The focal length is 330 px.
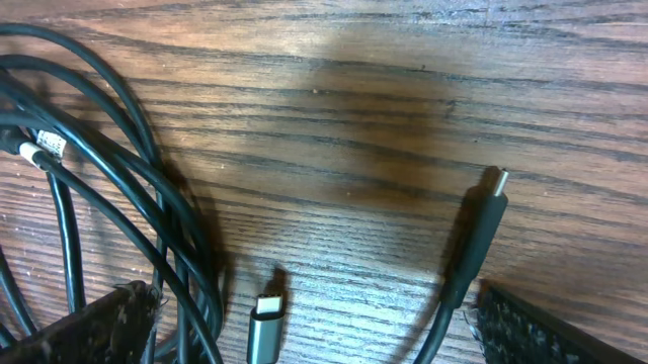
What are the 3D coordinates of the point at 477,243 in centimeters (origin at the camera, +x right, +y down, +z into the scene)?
(4.4, 1.8, 9.2)

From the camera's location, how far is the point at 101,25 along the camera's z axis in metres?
0.102

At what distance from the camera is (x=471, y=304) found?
10.0cm

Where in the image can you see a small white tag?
[52, 142]

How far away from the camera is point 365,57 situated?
89mm

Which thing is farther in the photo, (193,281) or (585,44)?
(193,281)

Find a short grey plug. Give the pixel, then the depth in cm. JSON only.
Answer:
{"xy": [265, 332], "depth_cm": 11.1}

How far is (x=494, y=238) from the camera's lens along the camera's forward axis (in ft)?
0.307

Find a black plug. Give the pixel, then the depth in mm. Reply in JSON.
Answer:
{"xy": [489, 218], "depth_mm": 90}

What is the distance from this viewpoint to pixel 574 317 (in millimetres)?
94

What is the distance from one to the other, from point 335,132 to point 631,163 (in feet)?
0.249

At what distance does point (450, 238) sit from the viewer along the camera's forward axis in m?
0.096

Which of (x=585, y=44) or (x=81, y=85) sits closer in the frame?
(x=585, y=44)

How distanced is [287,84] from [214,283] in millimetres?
70

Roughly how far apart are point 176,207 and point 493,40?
10.1cm

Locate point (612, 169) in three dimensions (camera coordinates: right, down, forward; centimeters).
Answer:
(7.4, -0.3, 8.3)

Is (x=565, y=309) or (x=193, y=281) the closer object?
(x=565, y=309)

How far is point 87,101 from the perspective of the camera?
110mm

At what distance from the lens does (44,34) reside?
106 mm
